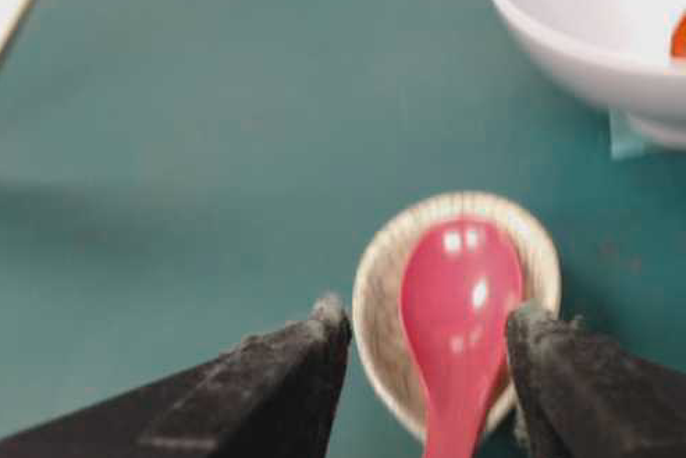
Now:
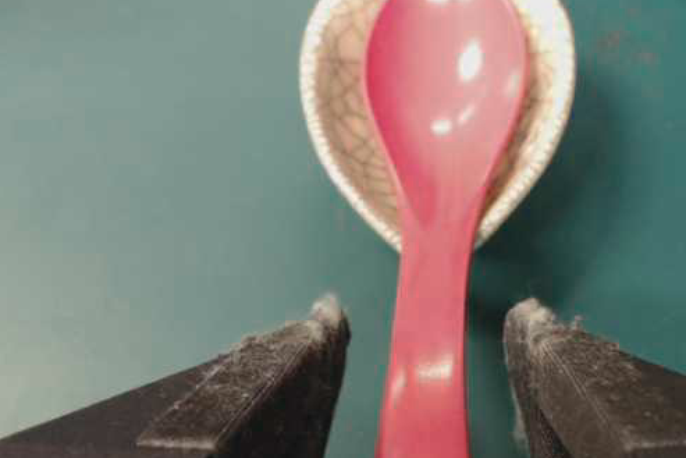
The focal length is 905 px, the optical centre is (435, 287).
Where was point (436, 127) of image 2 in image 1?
[454, 346]
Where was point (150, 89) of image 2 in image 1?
[246, 322]
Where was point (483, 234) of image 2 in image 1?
[489, 426]
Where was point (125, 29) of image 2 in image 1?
[228, 276]
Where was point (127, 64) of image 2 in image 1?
[229, 303]
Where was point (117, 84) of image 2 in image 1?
[222, 319]
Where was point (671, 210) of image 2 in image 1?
hidden
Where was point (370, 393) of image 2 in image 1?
out of view
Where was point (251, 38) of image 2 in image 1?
[322, 274]
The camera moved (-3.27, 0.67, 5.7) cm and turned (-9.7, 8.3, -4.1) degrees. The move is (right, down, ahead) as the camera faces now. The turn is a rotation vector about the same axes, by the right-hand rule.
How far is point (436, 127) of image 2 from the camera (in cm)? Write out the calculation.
Same point in image 1: (454, 346)
Lens distortion: small
With the camera's turn undone = (454, 346) rotated by (9.7, -8.3, 4.1) degrees = (323, 189)
Parallax in x = 323 - 436 = -113 px
Pixels from centre = 323 - 435 = -112 px
Depth = (focal length * move right - pixels from centre * move ahead) / parallax = (905 * (-3.27) - (-112) * 5.7) / (-113) = (-2959.35 - (-638.4)) / (-113) = -2320.95 / (-113) = 20.5 cm
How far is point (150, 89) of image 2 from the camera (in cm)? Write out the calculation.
Same point in image 1: (246, 322)
Lens distortion: small
With the camera's turn undone = (246, 322) rotated by (9.7, -8.3, 4.1) degrees = (105, 147)
Parallax in y = 147 - 89 = 58 px
Pixels from centre = 147 - 287 = -140 px
Depth = (focal length * move down - pixels from centre * move ahead) / parallax = (905 * 0.67 - (-140) * 5.7) / 58 = (606.35 - (-798)) / 58 = 1404.35 / 58 = 24.2 cm
